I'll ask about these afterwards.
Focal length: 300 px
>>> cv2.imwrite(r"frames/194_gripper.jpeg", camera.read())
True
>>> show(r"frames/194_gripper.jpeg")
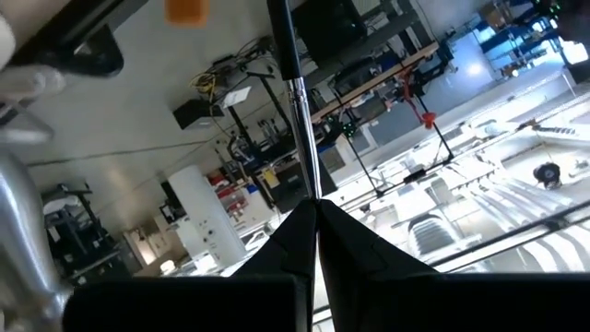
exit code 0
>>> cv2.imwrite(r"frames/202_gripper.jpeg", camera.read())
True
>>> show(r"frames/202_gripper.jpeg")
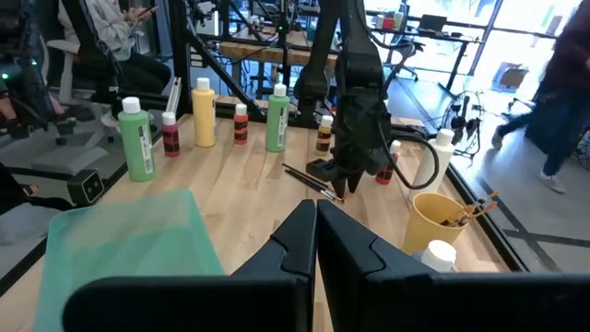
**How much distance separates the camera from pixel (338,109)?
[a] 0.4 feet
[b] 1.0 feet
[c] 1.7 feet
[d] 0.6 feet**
[c]

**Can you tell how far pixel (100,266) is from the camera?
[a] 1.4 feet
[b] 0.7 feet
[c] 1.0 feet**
[a]

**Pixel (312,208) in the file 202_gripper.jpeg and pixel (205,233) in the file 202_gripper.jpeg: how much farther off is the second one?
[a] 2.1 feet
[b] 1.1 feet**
[b]

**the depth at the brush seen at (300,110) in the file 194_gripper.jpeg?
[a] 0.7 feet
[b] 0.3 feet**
[b]

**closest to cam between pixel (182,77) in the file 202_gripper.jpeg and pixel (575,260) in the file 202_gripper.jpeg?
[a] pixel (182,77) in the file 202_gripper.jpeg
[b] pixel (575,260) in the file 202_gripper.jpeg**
[a]

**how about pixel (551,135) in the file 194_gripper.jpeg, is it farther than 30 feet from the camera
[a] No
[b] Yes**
[a]

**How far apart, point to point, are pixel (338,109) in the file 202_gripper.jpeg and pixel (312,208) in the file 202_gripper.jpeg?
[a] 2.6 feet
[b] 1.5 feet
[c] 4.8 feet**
[b]

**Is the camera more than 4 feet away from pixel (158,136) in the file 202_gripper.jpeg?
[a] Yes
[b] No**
[b]

